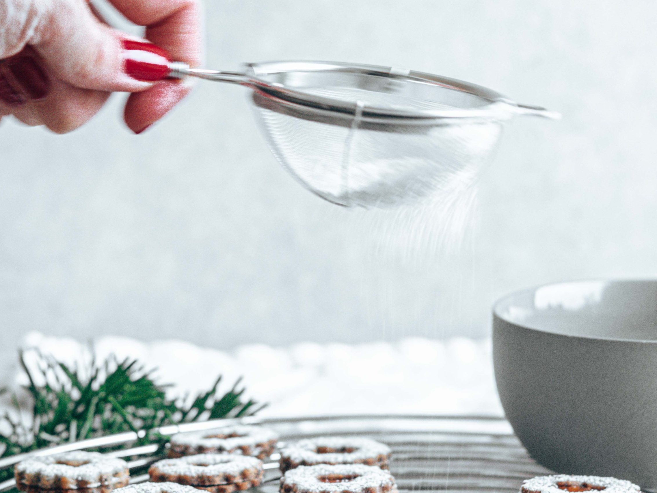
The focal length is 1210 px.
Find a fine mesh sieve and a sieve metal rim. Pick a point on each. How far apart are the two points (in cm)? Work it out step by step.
Fine mesh sieve: at (368, 125), depth ≈ 40.0 cm
Sieve metal rim: at (369, 111), depth ≈ 39.1 cm
Difference in the image plane ≈ 0.3 cm
Depth difference = 40.0 − 39.1 = 0.9 cm
Total distance = √(difference in the image plane² + depth difference²) = √(0.3² + 0.9²) = 0.9 cm
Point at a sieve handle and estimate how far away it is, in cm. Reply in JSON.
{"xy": [169, 74], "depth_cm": 42.5}
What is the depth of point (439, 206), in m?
0.450
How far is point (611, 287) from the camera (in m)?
0.465
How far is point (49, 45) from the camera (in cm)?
40.2
